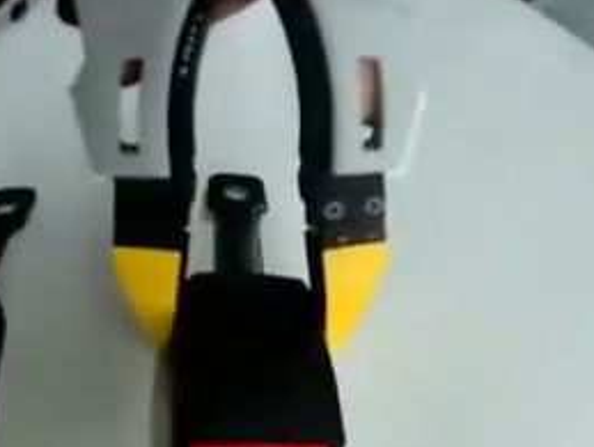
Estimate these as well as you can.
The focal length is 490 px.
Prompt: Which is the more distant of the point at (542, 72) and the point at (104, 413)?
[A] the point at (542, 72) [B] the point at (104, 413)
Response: [A]

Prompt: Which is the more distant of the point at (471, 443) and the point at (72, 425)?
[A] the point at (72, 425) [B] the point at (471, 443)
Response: [B]

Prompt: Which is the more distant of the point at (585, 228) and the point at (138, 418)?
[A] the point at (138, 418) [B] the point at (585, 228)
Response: [B]

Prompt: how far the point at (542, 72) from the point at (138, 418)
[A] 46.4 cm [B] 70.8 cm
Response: [B]

